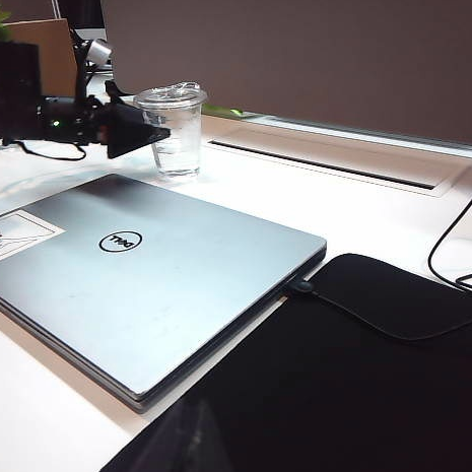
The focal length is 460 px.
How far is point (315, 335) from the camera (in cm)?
32.6
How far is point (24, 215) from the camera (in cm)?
50.0
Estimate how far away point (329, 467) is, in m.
0.24
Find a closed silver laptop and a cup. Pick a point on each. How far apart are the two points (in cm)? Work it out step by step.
Closed silver laptop: pixel (130, 272), depth ≈ 39.0 cm
Cup: pixel (176, 134), depth ≈ 59.2 cm
Offset across the image ≈ 16.3 cm
Depth offset = 59.2 − 39.0 = 20.2 cm
Distance = √(offset across the image² + depth offset²) = √(16.3² + 20.2²) = 26.0 cm
